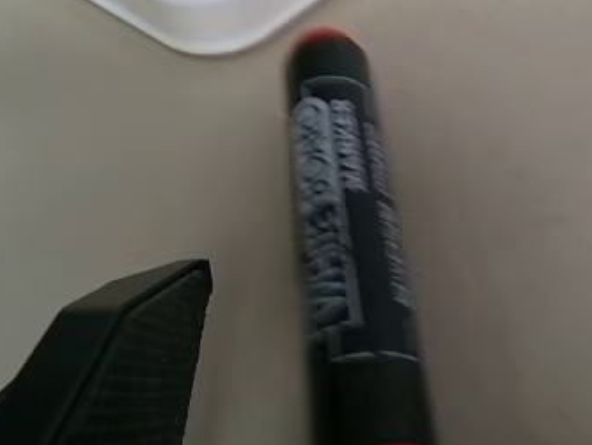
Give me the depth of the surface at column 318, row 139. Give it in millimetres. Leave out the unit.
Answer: 133
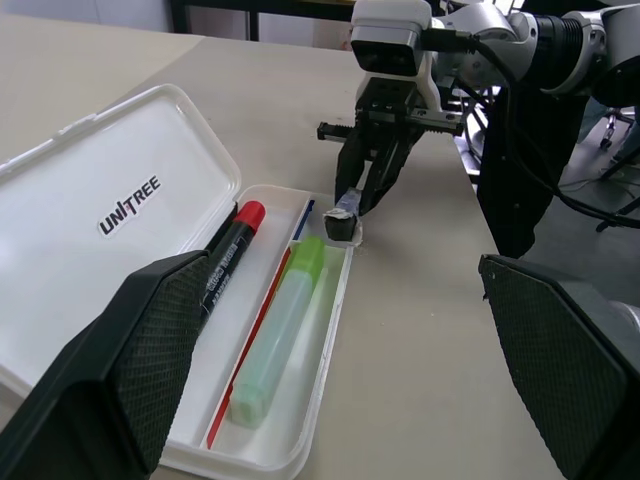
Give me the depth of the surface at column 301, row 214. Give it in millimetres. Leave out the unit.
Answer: 292
